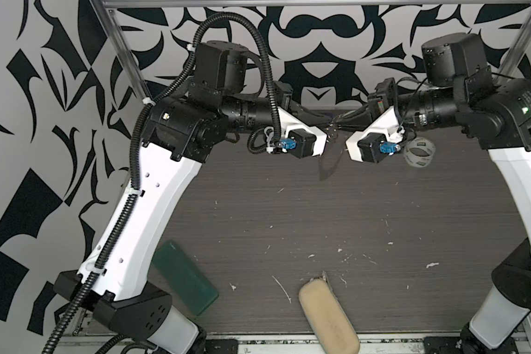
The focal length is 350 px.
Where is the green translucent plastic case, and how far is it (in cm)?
(186, 277), 85.3 cm
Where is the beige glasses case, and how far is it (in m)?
(329, 320), 0.766 m
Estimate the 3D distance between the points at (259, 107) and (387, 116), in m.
0.180
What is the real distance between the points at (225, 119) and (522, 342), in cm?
82.6
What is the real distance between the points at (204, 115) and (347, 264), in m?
0.616
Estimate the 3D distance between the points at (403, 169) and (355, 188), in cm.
17.2
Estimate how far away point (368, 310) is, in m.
0.819
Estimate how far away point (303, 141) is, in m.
0.450
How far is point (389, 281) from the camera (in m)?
0.863
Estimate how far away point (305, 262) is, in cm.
89.3
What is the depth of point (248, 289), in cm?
85.2
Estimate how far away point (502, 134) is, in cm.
40.1
